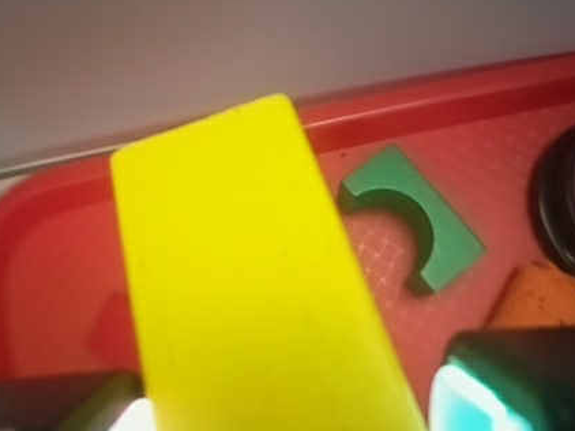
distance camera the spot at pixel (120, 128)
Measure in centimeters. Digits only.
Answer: 24
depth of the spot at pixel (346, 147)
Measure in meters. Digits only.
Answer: 0.24
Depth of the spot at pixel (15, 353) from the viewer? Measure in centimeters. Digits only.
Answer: 23
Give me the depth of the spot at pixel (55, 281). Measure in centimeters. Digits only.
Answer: 23
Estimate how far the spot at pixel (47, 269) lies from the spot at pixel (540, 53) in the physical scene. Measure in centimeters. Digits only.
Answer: 28
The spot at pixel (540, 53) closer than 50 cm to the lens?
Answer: yes
